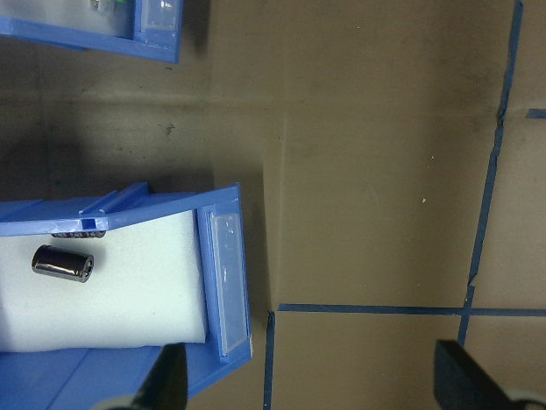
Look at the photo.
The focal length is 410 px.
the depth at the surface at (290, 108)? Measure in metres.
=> Roughly 0.427 metres
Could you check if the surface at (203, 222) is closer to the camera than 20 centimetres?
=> Nope
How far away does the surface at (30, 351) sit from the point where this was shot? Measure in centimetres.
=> Roughly 45.7 centimetres
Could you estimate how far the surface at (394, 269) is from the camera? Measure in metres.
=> Roughly 0.476 metres
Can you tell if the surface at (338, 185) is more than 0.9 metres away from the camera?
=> Nope
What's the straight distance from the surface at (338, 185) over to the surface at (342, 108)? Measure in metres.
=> Roughly 0.083 metres
